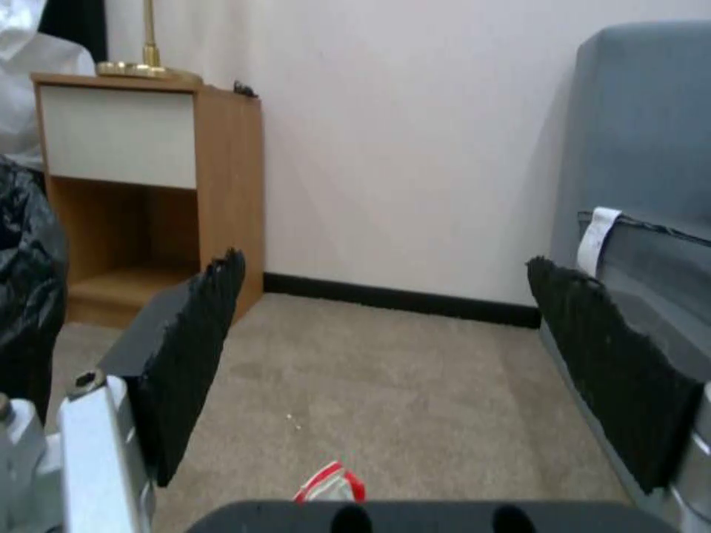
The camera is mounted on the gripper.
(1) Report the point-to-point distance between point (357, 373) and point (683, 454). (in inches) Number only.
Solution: 29
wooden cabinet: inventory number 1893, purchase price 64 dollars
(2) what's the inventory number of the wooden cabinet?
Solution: 1893
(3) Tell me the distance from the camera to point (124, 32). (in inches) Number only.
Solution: 43
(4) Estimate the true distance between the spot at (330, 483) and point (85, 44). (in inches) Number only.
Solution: 47
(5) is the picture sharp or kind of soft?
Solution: a bit soft and grainy
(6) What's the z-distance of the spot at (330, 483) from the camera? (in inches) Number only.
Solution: 18
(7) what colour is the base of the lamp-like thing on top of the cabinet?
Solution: gold, like brass
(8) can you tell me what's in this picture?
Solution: a robot gripper's two dark jaws are open over a beige carpet, with a red and white item on the floor, a wooden cabinet on the left and grey upholstered furniture on the right.
